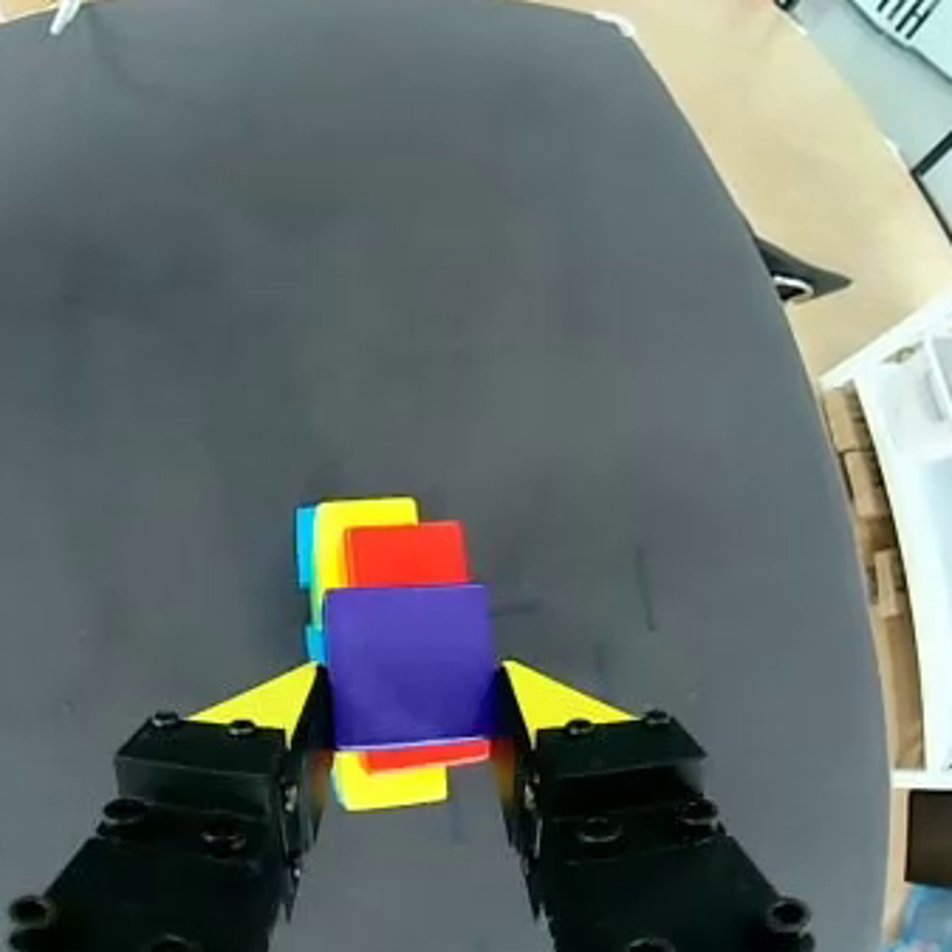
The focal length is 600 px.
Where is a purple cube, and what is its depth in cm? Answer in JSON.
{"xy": [411, 651], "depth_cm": 11.5}
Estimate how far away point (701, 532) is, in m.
0.297
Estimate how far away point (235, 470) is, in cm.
26.0
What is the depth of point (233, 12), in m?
0.376
